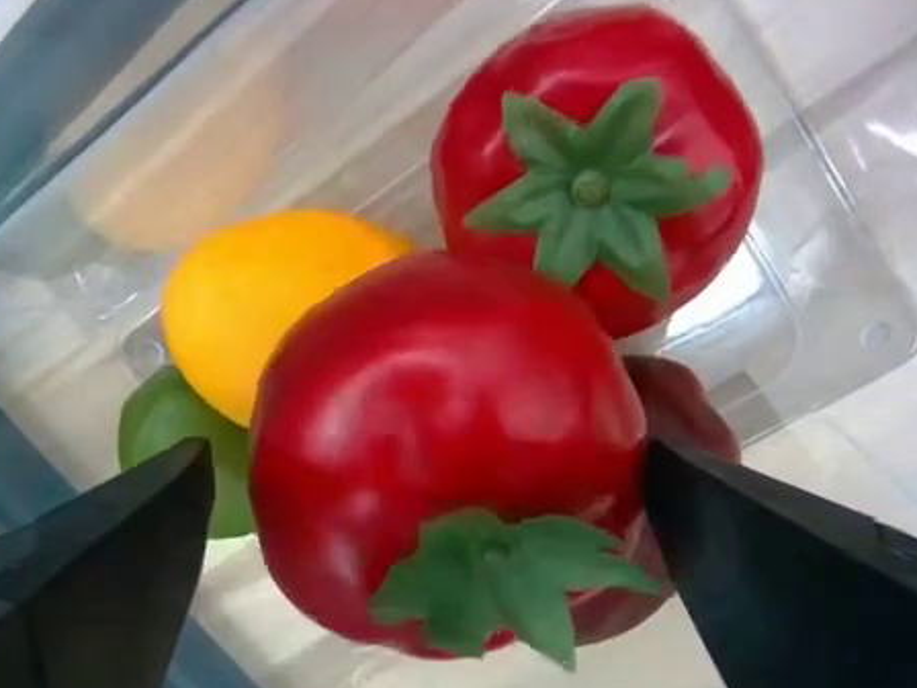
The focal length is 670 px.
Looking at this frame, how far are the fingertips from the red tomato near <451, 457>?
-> 1.7 cm
